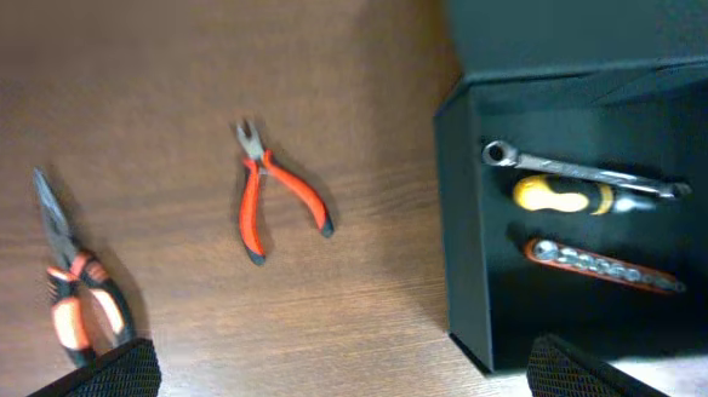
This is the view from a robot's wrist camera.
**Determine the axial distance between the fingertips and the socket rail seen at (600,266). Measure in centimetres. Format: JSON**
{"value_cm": 18.0}

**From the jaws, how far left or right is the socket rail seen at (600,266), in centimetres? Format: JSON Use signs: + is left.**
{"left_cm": -19.4}

